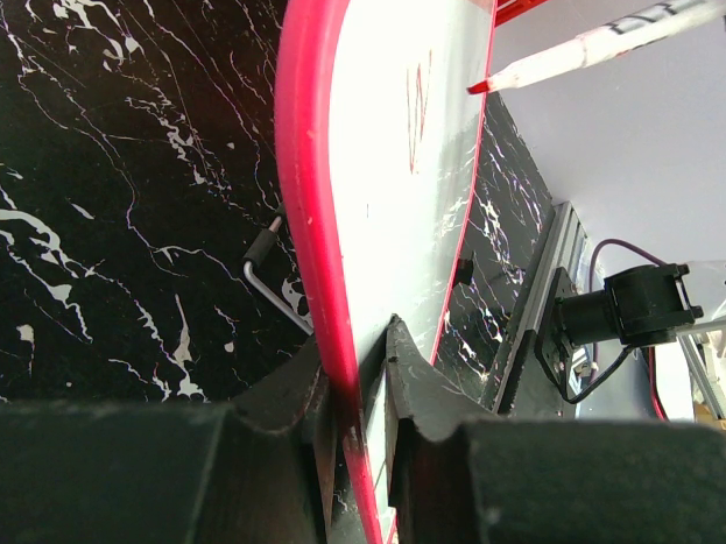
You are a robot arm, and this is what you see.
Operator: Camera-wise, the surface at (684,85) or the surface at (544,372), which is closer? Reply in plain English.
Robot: That's the surface at (544,372).
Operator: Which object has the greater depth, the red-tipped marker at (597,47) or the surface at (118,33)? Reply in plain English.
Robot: the surface at (118,33)
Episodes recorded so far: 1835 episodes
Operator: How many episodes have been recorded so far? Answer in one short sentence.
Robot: So far, 1835 episodes have been recorded.
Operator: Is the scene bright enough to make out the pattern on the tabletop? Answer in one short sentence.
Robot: Yes, the scene is lit well enough that the pale veins on the dark tabletop show clearly.
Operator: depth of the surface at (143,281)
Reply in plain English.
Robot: The camera is 0.219 m from the surface at (143,281).
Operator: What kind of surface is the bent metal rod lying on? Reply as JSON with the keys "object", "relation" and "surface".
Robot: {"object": "bent metal rod", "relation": "on", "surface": "black marble-patterned tabletop"}
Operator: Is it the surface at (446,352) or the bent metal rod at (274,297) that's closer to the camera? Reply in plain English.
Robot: The bent metal rod at (274,297), by the look of it.
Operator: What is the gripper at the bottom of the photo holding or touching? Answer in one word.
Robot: whiteboard
